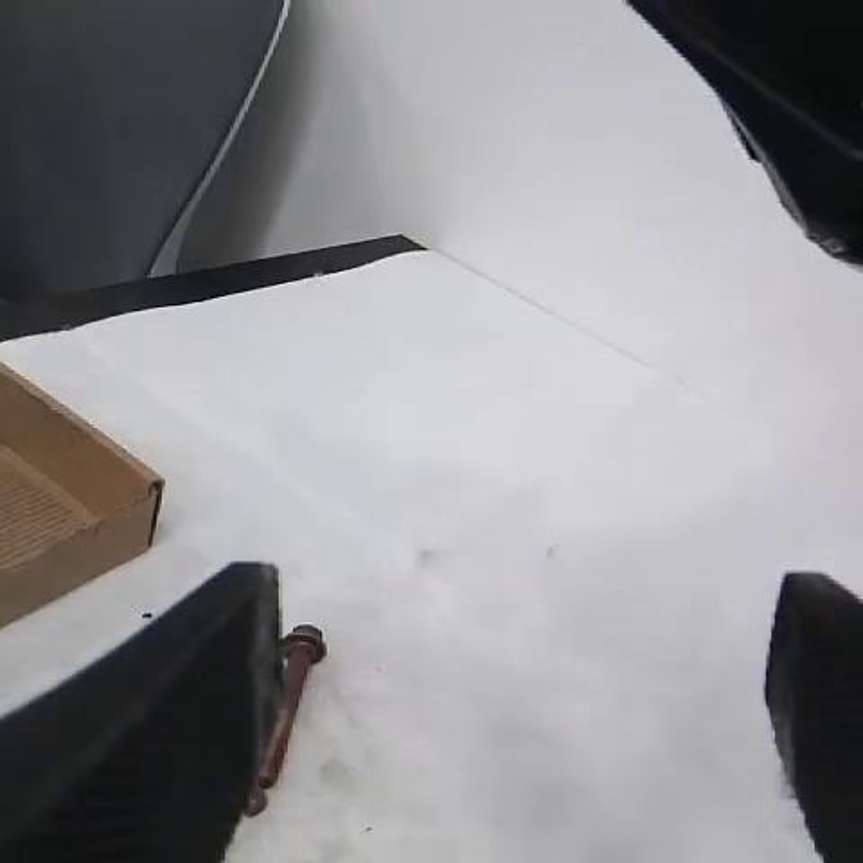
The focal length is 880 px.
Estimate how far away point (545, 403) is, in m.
0.668
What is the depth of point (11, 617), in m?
0.379
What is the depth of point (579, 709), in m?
0.425
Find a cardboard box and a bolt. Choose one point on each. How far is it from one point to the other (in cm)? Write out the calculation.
Cardboard box: at (47, 504), depth ≈ 44.5 cm
Bolt: at (304, 648), depth ≈ 40.0 cm
Offset across the image ≈ 15.0 cm
Depth offset = 44.5 − 40.0 = 4.5 cm
Distance = √(offset across the image² + depth offset²) = √(15.0² + 4.5²) = 15.7 cm
